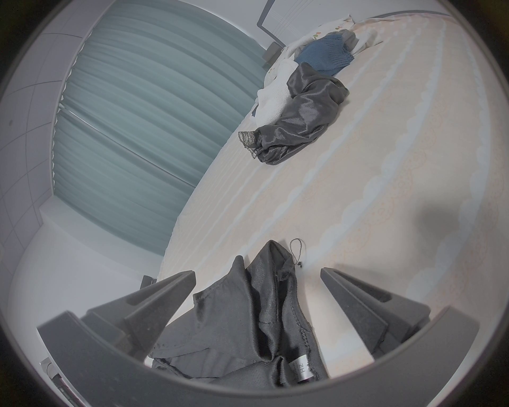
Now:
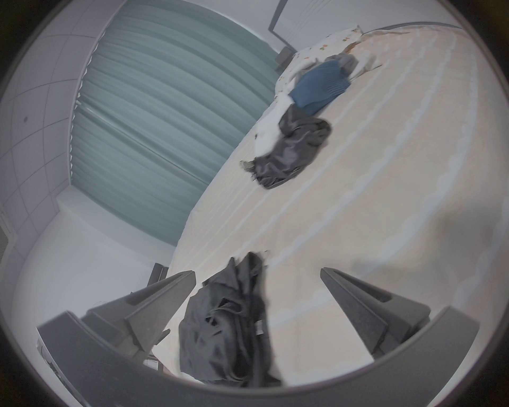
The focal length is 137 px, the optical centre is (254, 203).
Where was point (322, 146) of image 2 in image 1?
[344, 104]
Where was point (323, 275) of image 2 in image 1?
on the gripper
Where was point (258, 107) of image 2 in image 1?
[245, 104]
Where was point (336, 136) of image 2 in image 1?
[357, 94]
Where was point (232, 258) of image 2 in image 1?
[239, 257]
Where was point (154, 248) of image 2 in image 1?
[142, 259]
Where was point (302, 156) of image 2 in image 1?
[323, 113]
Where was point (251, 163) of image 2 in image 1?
[253, 135]
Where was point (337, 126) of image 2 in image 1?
[354, 88]
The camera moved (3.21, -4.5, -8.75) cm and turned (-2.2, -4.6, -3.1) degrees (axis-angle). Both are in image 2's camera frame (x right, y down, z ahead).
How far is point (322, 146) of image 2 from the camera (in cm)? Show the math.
Match in image 1: (344, 104)
Lens distortion: too large to triangulate
Depth by eye ≈ 23.5 cm
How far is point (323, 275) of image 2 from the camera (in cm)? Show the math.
Match in image 1: it moves with the camera, so can't triangulate
Depth by eye ≈ 8.5 cm
